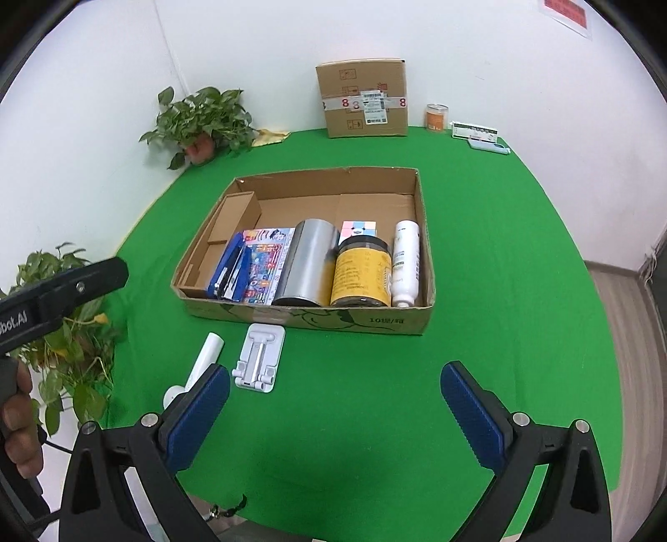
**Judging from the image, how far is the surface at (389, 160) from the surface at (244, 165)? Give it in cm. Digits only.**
47.8

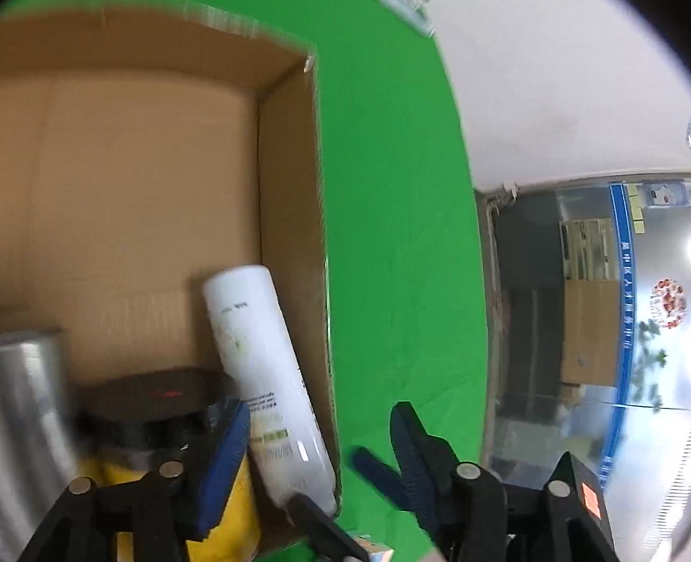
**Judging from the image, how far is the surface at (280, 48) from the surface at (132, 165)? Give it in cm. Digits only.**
13.2

